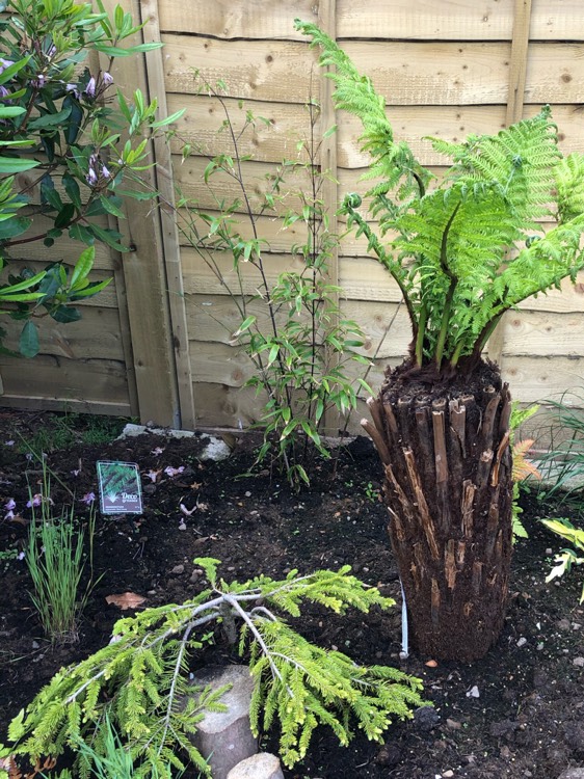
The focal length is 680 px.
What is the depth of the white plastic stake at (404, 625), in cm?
195.9
